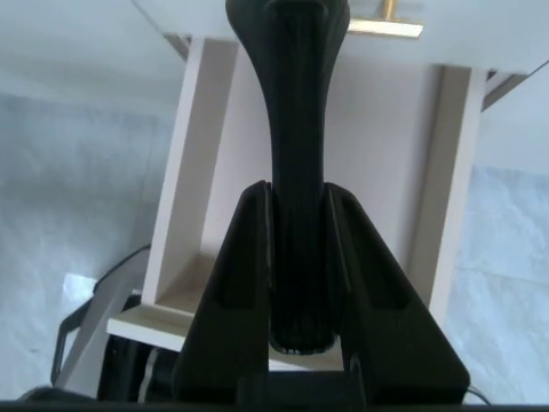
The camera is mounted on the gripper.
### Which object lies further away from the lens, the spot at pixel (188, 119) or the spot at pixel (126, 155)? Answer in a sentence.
It would be the spot at pixel (126, 155).

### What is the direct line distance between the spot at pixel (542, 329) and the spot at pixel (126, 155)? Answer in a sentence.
That's roughly 117.5cm.

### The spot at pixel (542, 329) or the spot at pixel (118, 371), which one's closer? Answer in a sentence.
That would be the spot at pixel (118, 371).

